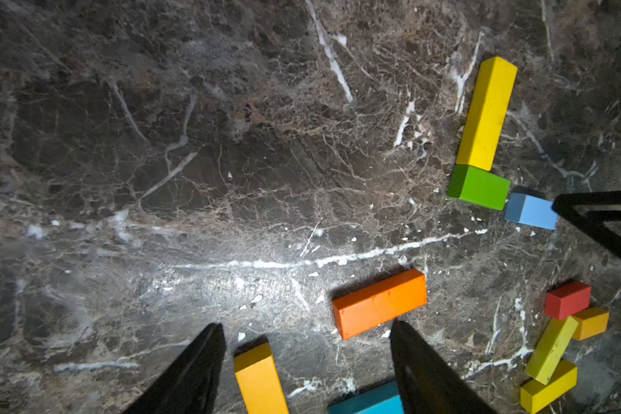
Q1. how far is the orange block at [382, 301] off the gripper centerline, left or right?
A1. 0.069 m to the right

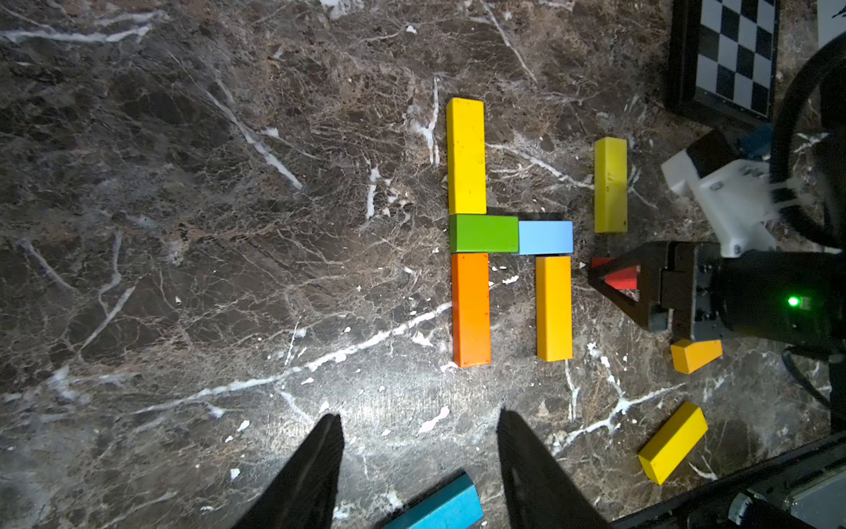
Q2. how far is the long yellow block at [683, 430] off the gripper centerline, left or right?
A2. 0.292 m to the right

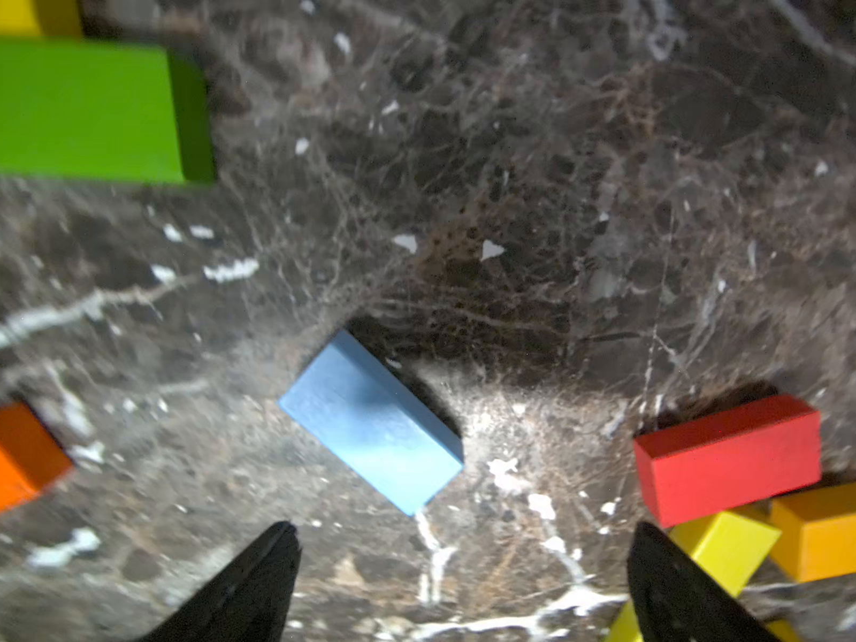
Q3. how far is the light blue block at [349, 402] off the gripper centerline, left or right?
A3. 0.037 m to the left

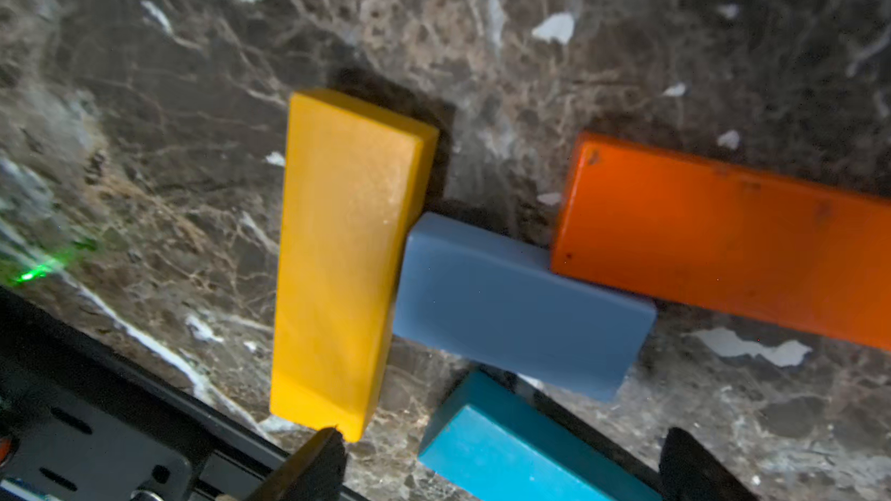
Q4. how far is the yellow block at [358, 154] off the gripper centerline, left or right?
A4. 0.030 m to the left

